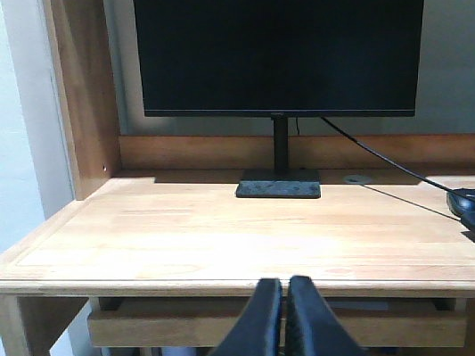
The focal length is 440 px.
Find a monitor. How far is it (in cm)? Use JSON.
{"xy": [277, 52], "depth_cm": 82.4}
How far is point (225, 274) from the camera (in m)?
0.590
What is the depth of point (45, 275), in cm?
58.7
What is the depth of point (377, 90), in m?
0.838
